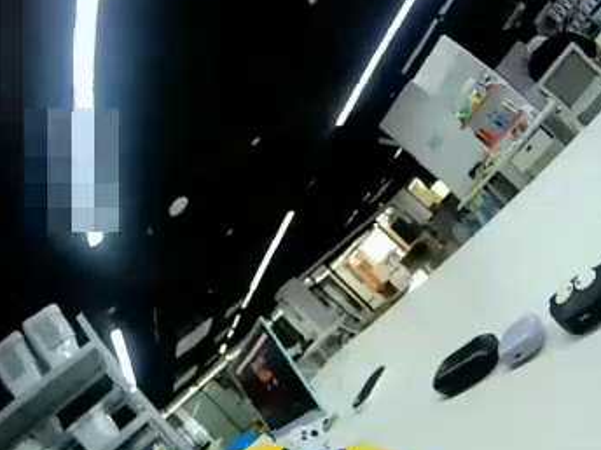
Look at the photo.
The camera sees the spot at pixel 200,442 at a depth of 5.013 metres.
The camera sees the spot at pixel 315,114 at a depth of 3.944 metres.
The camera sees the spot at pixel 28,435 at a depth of 1.724 metres.
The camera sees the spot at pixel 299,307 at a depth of 5.401 metres.
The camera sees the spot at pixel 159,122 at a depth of 2.436 metres.
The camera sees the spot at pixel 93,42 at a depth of 1.414 metres.
